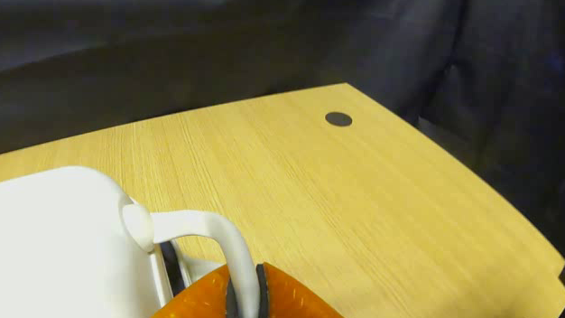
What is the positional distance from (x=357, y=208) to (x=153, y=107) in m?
0.381

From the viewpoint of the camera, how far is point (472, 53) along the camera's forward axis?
0.629 metres

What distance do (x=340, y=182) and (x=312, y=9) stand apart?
0.361 m

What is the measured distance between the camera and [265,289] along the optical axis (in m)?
0.116

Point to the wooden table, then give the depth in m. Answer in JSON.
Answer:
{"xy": [364, 215], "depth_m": 0.351}

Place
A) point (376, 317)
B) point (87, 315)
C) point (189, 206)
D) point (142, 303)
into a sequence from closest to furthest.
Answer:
1. point (87, 315)
2. point (142, 303)
3. point (376, 317)
4. point (189, 206)

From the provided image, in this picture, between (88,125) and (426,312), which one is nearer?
(426,312)

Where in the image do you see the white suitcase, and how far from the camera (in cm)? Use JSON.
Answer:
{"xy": [39, 269], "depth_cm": 10.3}

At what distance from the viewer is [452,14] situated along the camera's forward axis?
1.978ft

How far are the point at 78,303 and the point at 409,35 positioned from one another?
779 mm

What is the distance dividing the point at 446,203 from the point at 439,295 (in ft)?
0.551

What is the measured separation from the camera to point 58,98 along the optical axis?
0.354 metres

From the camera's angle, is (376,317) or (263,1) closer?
(376,317)

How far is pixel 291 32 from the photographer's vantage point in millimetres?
487

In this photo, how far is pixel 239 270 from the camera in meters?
0.124

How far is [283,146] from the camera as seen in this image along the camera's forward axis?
1.497 feet

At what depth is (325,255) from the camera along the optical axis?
300mm

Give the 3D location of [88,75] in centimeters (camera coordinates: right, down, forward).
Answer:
(-30.4, -14.9, 36.0)

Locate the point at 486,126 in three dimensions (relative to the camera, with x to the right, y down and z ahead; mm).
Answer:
(610, -99, 686)
